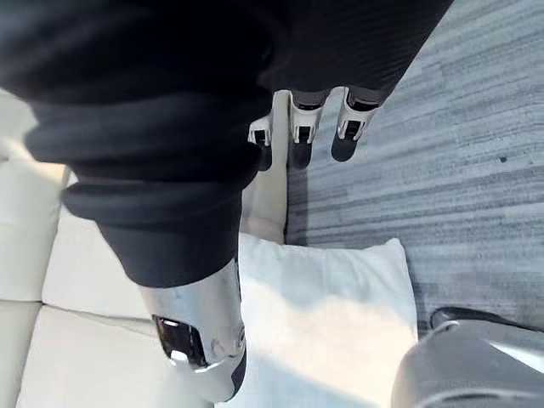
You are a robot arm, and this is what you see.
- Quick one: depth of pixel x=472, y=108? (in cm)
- 58.0 centimetres
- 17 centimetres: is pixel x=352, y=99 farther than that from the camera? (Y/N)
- N
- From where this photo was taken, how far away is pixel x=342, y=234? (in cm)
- 67.1 centimetres
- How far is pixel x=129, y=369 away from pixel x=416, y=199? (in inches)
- 26.1 inches
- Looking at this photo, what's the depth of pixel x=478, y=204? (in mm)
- 527 millimetres
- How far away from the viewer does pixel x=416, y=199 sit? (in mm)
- 594 millimetres
